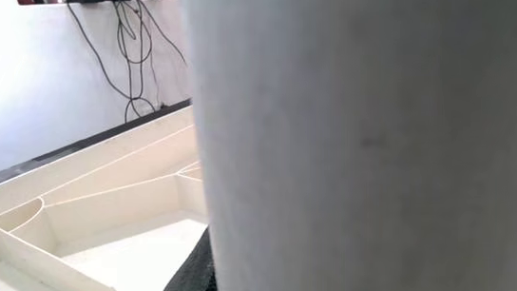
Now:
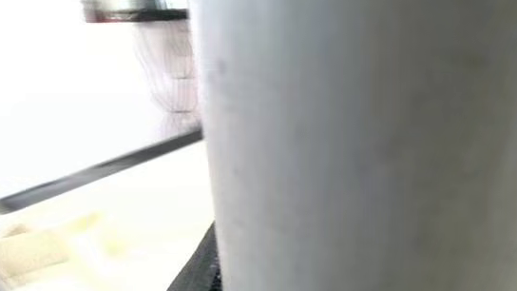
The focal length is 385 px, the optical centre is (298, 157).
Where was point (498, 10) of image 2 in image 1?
out of view
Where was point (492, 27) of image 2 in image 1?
out of view
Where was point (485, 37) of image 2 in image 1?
out of view
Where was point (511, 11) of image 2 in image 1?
out of view
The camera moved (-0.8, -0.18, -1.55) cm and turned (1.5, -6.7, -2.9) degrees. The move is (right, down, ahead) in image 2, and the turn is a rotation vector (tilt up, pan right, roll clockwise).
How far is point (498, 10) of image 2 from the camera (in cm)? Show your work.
Same point in image 1: out of view, so can't triangulate
Depth: about 3.9 cm
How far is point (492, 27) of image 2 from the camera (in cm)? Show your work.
Same point in image 1: out of view, so can't triangulate
Depth: about 3.9 cm
